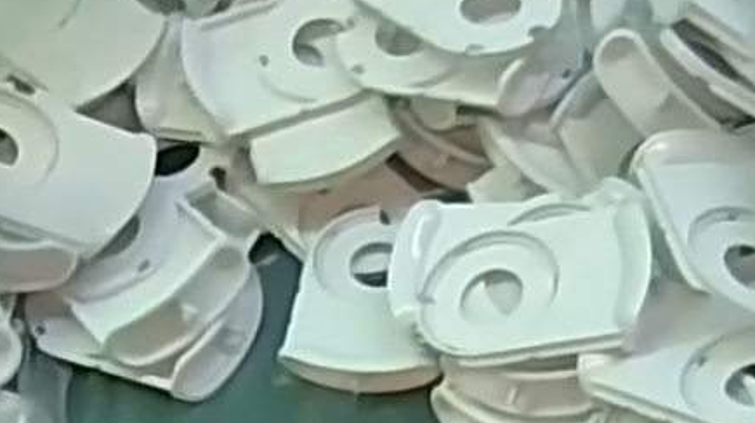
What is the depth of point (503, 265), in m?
0.404
